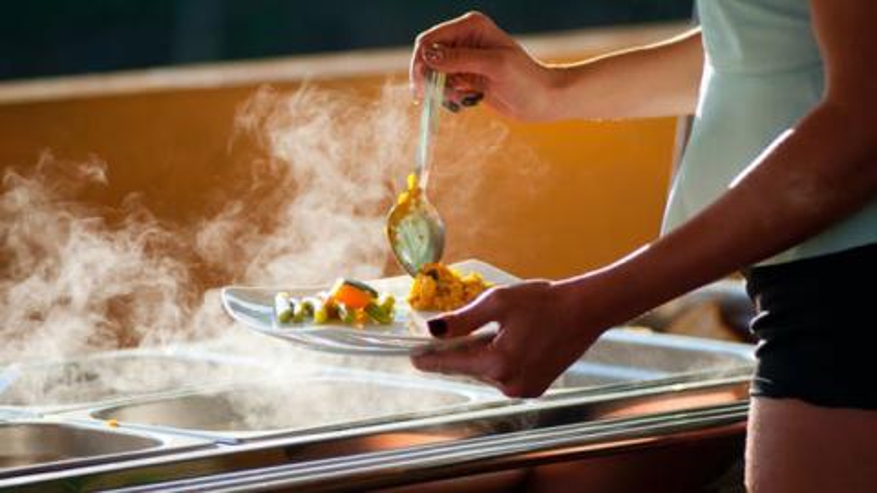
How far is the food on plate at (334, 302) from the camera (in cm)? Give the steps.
Edge pixels: (274, 299), (395, 303)
True span ≈ 11.2 cm
Span in the image = √((395 - 274)² + (303 - 299)²) = 121 px
Focal length ≈ 2640 px
Distance = focal length · true span / span in the image = 2640 · 11.2 / 121 = 244.4 cm
